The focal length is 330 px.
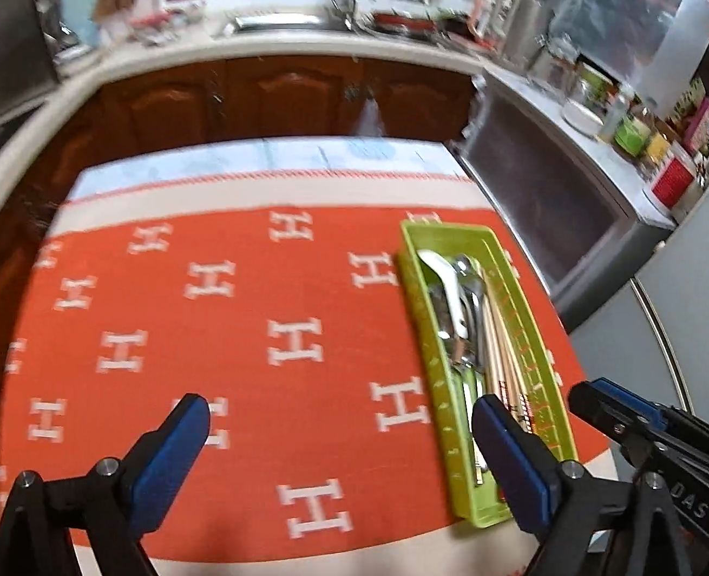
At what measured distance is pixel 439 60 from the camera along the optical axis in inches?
29.84

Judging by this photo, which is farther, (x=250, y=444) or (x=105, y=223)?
(x=105, y=223)

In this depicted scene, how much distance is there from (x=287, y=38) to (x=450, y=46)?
1.895ft

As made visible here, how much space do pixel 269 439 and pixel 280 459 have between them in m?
0.02

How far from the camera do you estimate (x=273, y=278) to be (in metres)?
0.34

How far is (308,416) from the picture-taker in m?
0.26

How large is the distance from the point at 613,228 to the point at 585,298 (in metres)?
0.20

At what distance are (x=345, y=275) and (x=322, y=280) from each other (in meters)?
0.03

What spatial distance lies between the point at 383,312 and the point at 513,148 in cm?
72.3

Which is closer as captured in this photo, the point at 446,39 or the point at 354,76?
the point at 354,76

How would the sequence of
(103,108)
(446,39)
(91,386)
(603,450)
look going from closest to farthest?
(91,386) → (603,450) → (103,108) → (446,39)

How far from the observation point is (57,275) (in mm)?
291

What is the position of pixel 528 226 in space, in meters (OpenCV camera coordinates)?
(0.447, -0.161, 0.763)

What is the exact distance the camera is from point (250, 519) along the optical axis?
201 millimetres

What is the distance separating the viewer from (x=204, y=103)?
0.72 m

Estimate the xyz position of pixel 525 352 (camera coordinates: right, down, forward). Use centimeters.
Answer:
(17.6, 6.3, 30.6)

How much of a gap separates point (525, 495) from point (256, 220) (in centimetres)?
38.1

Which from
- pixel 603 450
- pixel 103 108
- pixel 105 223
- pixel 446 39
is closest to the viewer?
pixel 603 450

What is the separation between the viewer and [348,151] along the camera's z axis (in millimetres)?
516

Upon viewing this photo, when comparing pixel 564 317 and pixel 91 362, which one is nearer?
pixel 91 362

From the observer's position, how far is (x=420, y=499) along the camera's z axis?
0.757 feet

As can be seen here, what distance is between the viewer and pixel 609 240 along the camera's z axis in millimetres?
524

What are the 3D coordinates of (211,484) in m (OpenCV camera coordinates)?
(-0.111, 0.154, 0.212)
